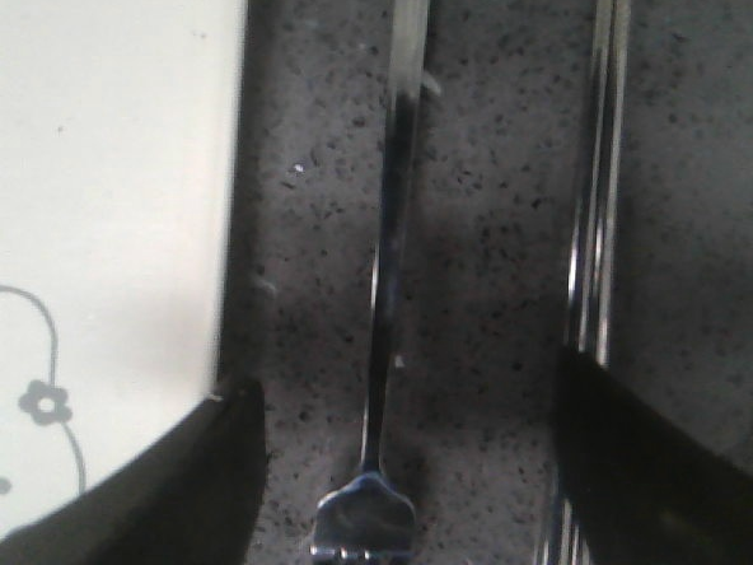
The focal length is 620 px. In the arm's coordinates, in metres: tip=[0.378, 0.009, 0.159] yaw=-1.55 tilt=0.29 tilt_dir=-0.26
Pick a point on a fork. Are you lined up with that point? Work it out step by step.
Fork: pixel (388, 274)
Spot straight below the gripper: (403, 358)
Offset right in the image ≈ -0.004 m
Offset up in the image ≈ 0.021 m
Image right, in the arm's axes = (cos(yaw), sin(yaw)) = (cos(-1.55), sin(-1.55)) = (0.021, -1.000)
Image up, in the arm's axes = (-sin(yaw), cos(yaw)) = (1.000, 0.021)
Move = offset right × image right + offset up × image up = -0.004 × (0.021, -1.000) + 0.021 × (1.000, 0.021) = (0.021, 0.004) m
Goal = tip + move = (0.378, 0.009) + (0.021, 0.004) = (0.399, 0.013) m
Length of the move = √(0.021² + 0.004²) = 0.021 m
Lined up (within 0.02 m)? 0.021 ≥ 0.02, so no
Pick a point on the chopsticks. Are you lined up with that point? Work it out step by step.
Chopsticks: pixel (599, 183)
Spot straight below the gripper: (403, 358)
Offset right in the image ≈ 0.050 m
Offset up in the image ≈ 0.043 m
Image right, in the arm's axes = (cos(yaw), sin(yaw)) = (cos(-1.55), sin(-1.55)) = (0.021, -1.000)
Image up, in the arm's axes = (-sin(yaw), cos(yaw)) = (1.000, 0.021)
Move = offset right × image right + offset up × image up = 0.050 × (0.021, -1.000) + 0.043 × (1.000, 0.021) = (0.044, -0.049) m
Goal = tip + move = (0.378, 0.009) + (0.044, -0.049) = (0.422, -0.040) m
Length of the move = √(0.044² + (-0.049)²) = 0.066 m
Lined up (within 0.02 m)? 0.066 ≥ 0.02, so no
